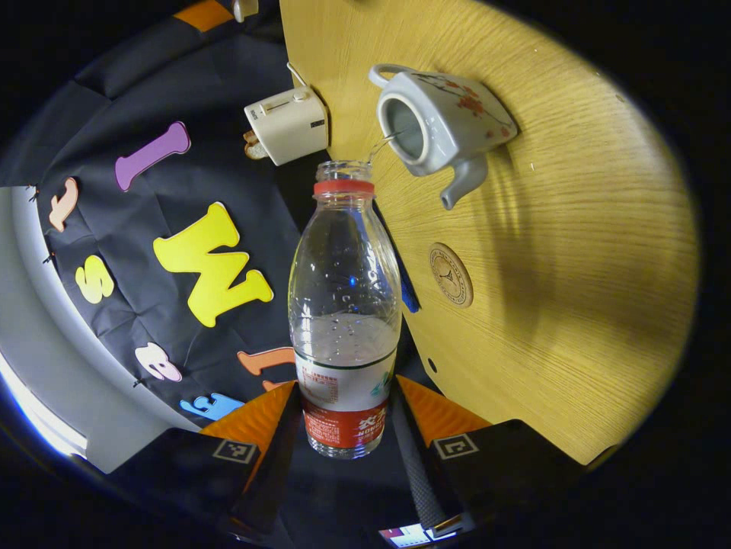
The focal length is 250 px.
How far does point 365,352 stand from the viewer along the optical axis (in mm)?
99

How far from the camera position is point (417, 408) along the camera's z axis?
0.099 metres

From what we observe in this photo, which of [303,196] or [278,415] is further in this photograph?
[303,196]

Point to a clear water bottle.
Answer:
(346, 305)

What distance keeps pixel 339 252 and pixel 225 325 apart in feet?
2.292

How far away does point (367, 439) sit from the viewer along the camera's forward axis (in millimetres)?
112

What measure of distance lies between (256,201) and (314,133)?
26.1cm

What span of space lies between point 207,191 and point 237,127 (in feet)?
0.730

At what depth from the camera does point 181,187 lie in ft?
1.617

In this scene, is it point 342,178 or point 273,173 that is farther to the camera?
point 273,173

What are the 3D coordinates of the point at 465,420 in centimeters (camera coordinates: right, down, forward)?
(4.6, 7.2, 8.2)

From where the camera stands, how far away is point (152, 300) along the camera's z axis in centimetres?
56.5

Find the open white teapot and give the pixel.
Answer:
(440, 126)

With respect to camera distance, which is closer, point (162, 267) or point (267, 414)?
point (267, 414)

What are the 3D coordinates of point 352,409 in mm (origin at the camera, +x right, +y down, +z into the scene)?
(-5, 75, 103)

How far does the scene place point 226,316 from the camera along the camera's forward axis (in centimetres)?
62.4

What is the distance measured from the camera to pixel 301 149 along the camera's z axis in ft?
1.408

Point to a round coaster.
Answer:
[449,274]

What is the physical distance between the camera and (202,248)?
549 millimetres

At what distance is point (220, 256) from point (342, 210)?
59.5 centimetres
